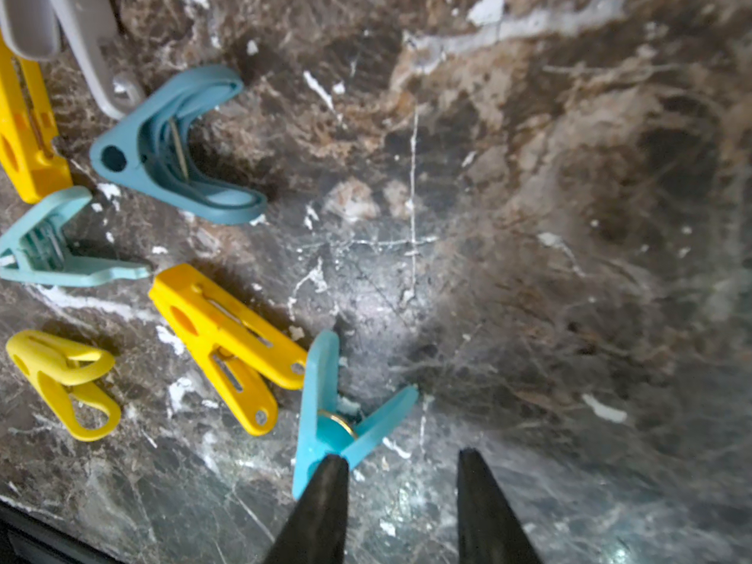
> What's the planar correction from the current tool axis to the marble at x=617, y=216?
4.3cm to the right / 5.7cm up
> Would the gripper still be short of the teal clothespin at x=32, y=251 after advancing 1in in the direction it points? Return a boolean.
true
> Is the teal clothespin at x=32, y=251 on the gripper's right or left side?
left
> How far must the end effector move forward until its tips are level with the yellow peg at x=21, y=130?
6.5cm
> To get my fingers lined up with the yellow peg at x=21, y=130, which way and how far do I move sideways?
12.2cm to the left
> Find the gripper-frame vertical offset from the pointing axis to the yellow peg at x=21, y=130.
6.3cm up
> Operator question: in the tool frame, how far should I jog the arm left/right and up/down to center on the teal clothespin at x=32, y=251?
13.3cm to the left / 2.3cm up
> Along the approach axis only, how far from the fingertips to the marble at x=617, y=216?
1.3cm
